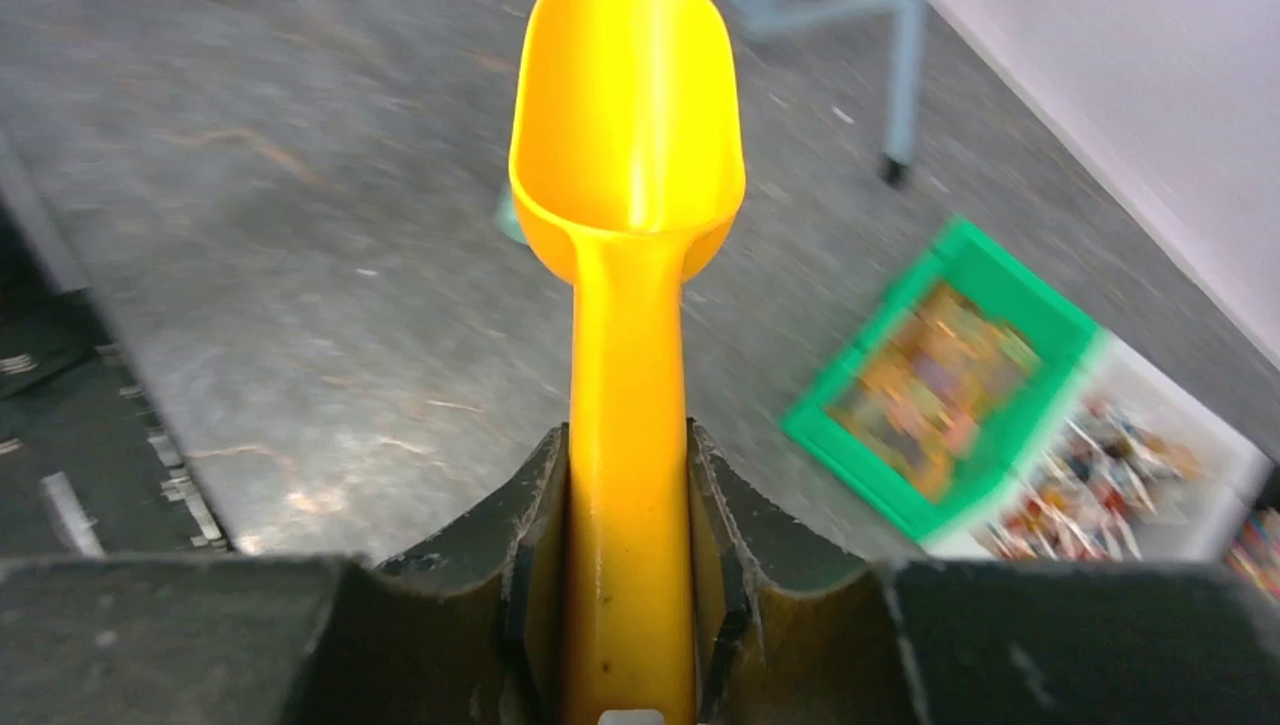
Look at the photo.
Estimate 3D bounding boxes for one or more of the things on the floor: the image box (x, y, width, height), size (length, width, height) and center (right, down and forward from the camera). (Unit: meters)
1. teal plastic object: [783, 219, 317, 322], [0.180, 0.126, 0.079], [0.196, 0.015, 0.442] m

